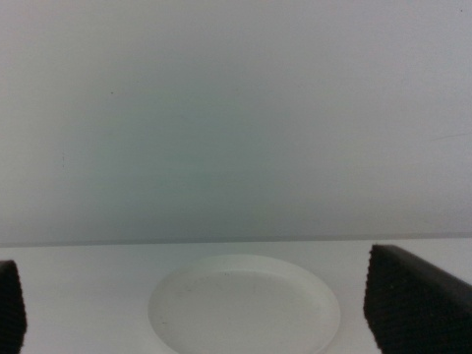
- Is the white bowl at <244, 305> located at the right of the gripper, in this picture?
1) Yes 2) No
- 1
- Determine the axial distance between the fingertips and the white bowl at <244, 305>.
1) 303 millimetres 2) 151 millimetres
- 1
